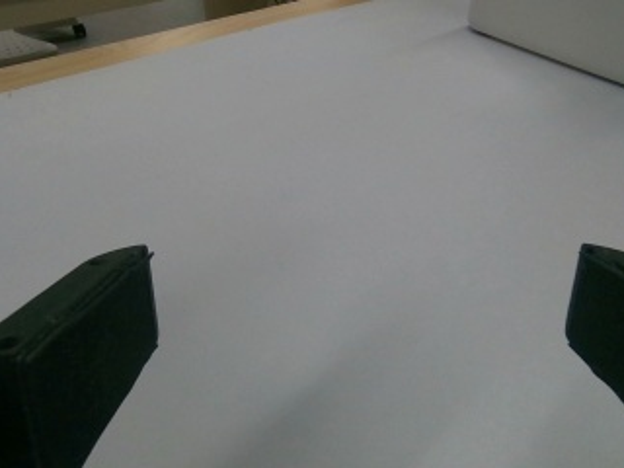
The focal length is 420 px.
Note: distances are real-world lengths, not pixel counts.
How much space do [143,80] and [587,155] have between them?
0.322 meters

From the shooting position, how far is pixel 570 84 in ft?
1.134

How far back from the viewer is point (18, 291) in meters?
0.185

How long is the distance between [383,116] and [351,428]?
218 mm

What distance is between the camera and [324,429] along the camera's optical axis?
14.8 centimetres

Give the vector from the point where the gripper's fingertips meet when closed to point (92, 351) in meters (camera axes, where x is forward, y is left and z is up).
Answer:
(-0.044, 0.047, -0.012)

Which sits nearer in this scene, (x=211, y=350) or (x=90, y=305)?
(x=90, y=305)

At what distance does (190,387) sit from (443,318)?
10.7cm

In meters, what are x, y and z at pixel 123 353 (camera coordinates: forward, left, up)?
(0.079, 0.035, -0.022)

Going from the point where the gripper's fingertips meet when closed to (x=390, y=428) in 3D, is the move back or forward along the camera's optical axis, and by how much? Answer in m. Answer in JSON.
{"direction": "forward", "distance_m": 0.035}

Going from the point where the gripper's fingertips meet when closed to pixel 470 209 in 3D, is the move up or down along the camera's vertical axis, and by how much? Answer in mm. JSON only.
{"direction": "up", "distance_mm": 21}

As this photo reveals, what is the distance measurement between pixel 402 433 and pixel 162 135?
22.4 cm

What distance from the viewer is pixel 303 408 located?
6.02 inches

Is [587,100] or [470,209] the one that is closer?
[470,209]

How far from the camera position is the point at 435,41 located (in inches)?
15.75

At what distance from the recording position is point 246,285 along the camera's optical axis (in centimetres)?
19.1

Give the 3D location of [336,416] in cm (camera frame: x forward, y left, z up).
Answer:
(15.1, -0.9, -6.5)

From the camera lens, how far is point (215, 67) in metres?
0.345

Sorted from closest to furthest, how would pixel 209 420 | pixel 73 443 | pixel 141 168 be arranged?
pixel 73 443 → pixel 209 420 → pixel 141 168

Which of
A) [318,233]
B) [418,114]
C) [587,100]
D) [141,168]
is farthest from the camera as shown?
[587,100]

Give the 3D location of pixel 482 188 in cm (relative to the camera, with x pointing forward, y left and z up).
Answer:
(24.7, -10.0, 2.7)

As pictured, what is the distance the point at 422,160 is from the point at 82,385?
23.4cm

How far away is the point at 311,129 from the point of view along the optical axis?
28.5cm

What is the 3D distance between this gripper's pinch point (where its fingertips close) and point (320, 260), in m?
0.090

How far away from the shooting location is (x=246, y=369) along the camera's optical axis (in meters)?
0.163

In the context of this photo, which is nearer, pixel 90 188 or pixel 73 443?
pixel 73 443

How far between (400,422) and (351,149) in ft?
0.561
